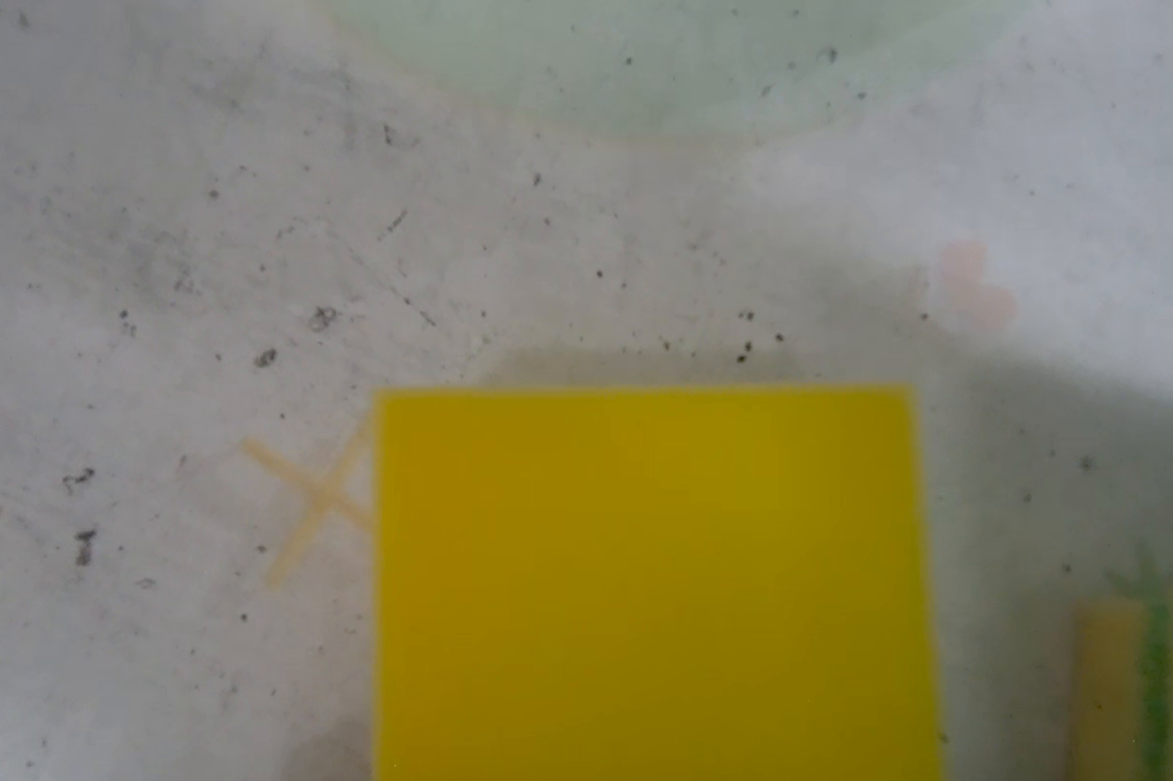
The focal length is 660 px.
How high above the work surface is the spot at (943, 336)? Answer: Its height is 0.0 cm.
